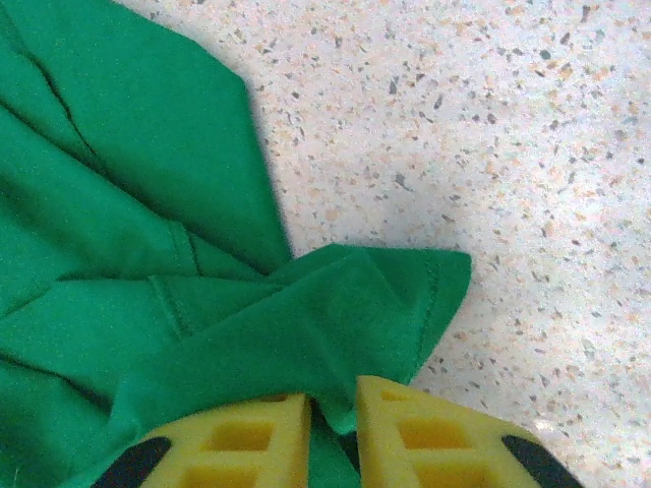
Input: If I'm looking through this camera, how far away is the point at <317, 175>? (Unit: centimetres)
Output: 14.4 cm
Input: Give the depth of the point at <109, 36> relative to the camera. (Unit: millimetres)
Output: 148 mm
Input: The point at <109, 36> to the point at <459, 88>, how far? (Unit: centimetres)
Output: 13.0 cm
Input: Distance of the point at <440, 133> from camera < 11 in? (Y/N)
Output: Y
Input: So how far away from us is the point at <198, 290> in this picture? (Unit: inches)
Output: 5.3 in
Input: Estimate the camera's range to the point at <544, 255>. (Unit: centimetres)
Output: 12.9 cm
